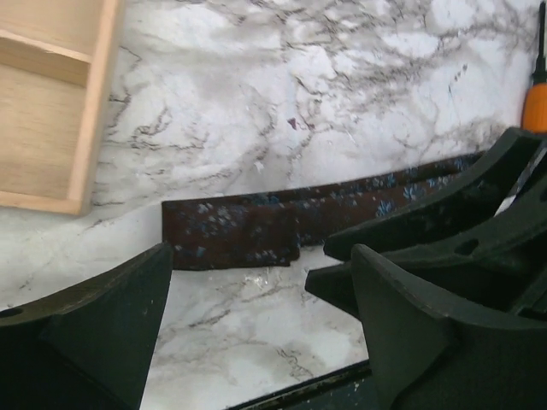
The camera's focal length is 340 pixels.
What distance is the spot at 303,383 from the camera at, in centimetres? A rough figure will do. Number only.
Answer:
27
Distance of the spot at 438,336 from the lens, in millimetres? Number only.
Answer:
69
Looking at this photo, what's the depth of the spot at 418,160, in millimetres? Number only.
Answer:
327
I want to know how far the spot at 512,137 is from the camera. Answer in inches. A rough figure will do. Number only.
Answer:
6
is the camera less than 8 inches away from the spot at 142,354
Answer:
yes
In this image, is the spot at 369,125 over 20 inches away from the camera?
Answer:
no
